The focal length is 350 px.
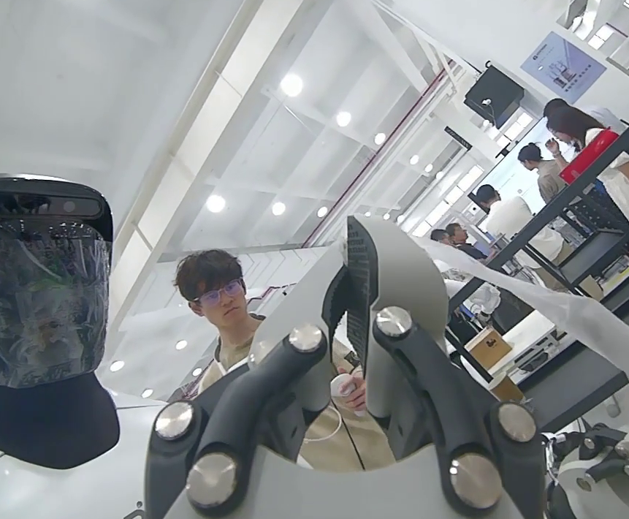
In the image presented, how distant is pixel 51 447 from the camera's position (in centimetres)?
36.9

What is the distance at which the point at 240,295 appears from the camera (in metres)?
1.09

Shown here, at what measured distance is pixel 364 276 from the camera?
107mm

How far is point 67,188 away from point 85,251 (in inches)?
2.76

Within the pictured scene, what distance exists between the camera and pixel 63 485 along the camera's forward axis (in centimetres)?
35.1

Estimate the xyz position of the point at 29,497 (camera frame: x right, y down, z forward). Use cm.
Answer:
(-24.2, 20.2, 33.2)

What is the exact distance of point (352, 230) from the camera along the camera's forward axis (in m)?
0.12

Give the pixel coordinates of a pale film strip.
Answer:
(560,306)

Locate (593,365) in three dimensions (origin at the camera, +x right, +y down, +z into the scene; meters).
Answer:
(0.628, 0.251, 0.734)

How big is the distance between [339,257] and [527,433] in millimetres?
69

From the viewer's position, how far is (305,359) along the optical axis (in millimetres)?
81

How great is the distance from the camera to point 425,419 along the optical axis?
0.235 ft

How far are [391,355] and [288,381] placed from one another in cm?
2.3

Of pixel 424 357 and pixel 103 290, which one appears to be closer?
pixel 424 357

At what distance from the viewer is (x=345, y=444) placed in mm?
860

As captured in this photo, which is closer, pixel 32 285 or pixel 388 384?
pixel 388 384

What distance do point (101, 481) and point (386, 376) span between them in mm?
400
